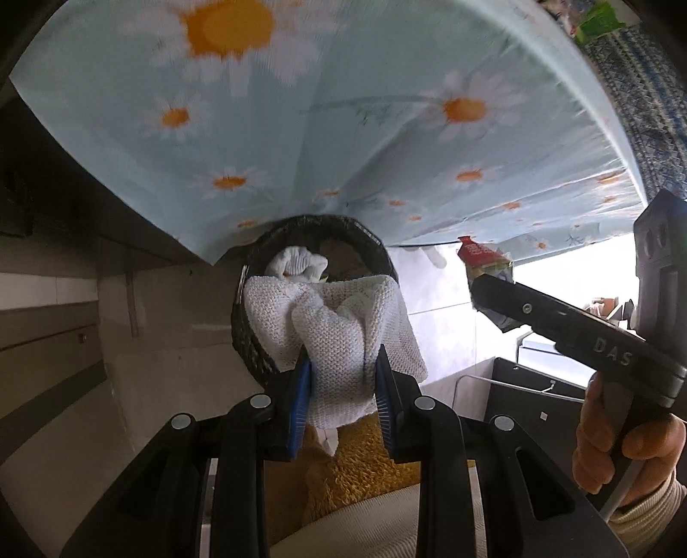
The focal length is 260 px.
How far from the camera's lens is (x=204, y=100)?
7.3 cm

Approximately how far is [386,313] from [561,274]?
1796 mm

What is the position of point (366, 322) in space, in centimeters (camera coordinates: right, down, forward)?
(0.9, 1.5, 11.2)

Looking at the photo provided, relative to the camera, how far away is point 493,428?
6.0 cm

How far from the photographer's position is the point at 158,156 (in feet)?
0.327

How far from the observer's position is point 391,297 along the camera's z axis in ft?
0.394

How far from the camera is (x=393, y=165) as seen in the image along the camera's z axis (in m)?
0.171

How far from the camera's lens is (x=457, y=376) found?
1.143m

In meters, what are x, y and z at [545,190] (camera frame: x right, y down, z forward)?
(0.203, -0.098, 0.200)

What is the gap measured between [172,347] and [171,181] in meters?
0.793

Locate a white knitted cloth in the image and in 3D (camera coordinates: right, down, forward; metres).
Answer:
[335, 326], at (-0.004, 0.016, 0.108)

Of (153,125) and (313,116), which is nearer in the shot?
(153,125)

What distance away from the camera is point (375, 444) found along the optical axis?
22.7 centimetres

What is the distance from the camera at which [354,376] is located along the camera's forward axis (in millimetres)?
108

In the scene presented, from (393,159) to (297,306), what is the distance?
11.7cm

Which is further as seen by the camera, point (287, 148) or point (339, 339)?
point (287, 148)

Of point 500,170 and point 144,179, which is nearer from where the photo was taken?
point 144,179

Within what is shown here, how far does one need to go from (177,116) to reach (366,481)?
269 millimetres
